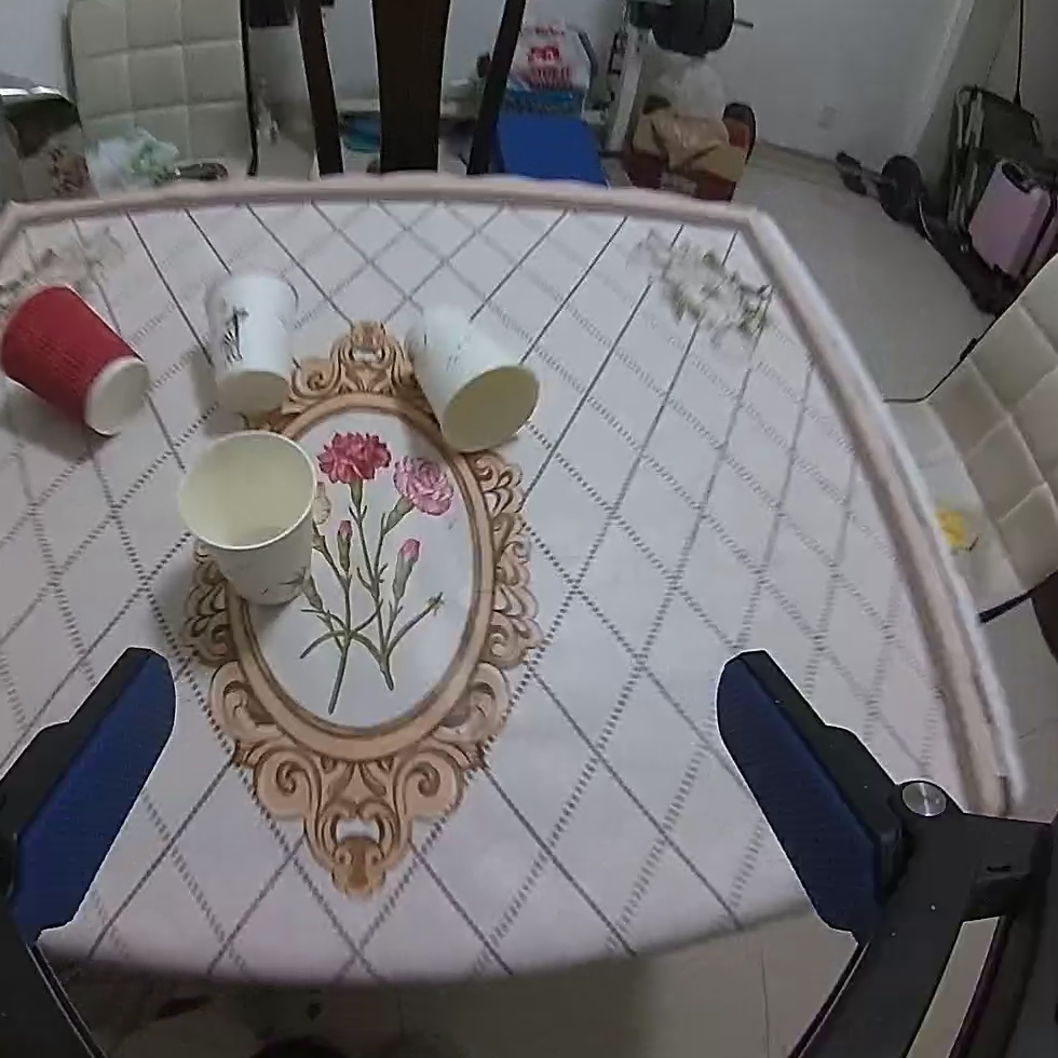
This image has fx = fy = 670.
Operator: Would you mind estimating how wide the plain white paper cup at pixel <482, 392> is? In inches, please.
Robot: About 2.5 inches.
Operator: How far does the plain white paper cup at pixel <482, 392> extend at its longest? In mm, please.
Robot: About 102 millimetres.
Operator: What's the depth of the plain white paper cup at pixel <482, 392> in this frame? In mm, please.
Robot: About 427 millimetres.
